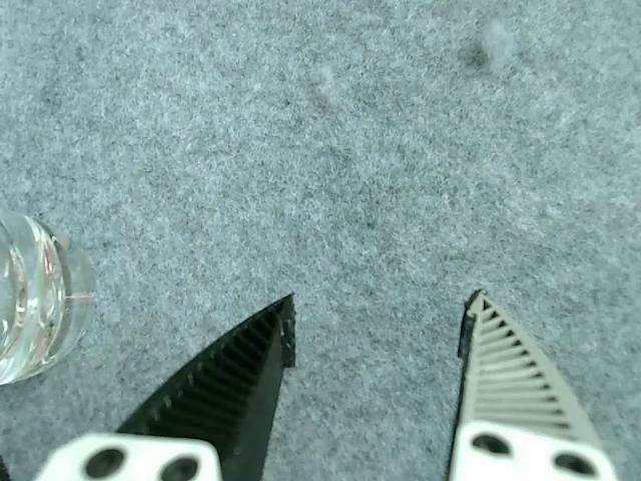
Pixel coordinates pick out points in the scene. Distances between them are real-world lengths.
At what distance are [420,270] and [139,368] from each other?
4.46 inches

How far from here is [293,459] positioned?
6.31 inches

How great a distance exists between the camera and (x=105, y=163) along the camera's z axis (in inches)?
7.61

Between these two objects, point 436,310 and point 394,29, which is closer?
point 436,310

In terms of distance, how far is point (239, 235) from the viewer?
0.583ft

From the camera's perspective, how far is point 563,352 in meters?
0.152

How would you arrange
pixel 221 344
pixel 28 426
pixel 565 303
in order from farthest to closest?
pixel 28 426 → pixel 565 303 → pixel 221 344

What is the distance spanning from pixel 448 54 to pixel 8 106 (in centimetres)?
19.4

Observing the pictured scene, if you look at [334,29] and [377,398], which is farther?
[334,29]

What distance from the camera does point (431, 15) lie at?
181mm

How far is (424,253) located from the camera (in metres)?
0.165

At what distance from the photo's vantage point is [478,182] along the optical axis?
16.6cm

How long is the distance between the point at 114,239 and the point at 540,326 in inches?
6.50

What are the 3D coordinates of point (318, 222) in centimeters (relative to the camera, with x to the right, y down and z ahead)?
(0.0, -0.7, 17.3)

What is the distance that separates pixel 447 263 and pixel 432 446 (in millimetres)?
63

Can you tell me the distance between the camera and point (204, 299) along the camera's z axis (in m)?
0.176

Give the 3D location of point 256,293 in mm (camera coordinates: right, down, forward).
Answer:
(-24, 20, 173)

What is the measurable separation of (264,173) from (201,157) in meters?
0.028

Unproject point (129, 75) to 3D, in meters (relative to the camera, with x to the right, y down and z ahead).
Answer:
(-0.083, -0.072, 0.199)

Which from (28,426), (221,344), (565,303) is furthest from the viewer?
(28,426)

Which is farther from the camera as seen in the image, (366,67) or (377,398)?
(366,67)

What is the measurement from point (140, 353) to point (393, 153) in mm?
124

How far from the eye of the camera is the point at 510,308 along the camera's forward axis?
0.516 feet
